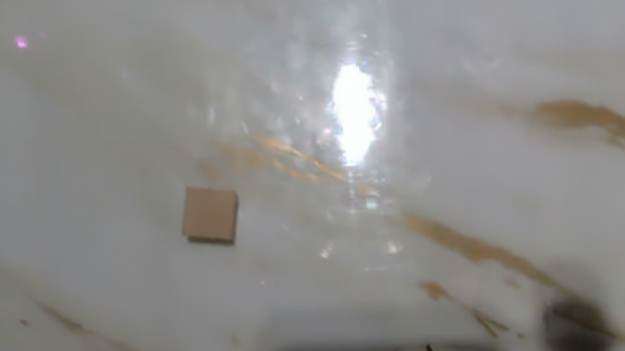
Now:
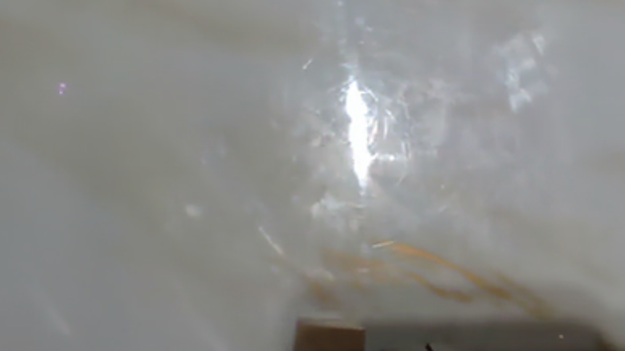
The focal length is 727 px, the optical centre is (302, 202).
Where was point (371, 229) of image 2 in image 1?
[248, 127]
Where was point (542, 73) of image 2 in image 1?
[374, 19]
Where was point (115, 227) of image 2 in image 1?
[58, 120]
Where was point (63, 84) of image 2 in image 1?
[22, 11]
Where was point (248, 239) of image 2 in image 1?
[158, 132]
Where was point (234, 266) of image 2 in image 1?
[146, 151]
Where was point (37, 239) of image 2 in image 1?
out of view
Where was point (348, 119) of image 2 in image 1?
[235, 47]
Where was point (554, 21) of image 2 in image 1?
out of view
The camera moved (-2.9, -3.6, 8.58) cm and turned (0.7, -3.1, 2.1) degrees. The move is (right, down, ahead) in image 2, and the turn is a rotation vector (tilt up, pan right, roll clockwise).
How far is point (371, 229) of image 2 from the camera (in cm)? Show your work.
Same point in image 1: (248, 127)
Lens distortion: small
With the camera's turn undone = (248, 127) rotated by (-0.7, 3.1, -2.1) degrees = (285, 137)
Parallax in y = 137 − 229 = -92 px
Pixels from centre = 137 − 202 = -65 px
Depth = (focal length × move down − pixels from centre × move ahead) / parallax = (727 × (-3.6) − (-65) × 8.58) / (-92) = (-2617.2 − (-557.7)) / (-92) = -2059.5 / (-92) = 22.4 cm
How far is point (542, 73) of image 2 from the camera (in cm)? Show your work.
Same point in image 1: (374, 19)
Lens distortion: small
With the camera's turn undone = (374, 19) rotated by (-0.7, 3.1, -2.1) degrees = (407, 24)
Parallax in x = 407 − 542 = -135 px
Pixels from centre = 407 − 302 = 105 px
Depth = (focal length × move right − pixels from centre × move ahead) / parallax = (727 × (-2.9) − 105 × 8.58) / (-135) = (-2108.3 − 900.9) / (-135) = -3009.2 / (-135) = 22.3 cm
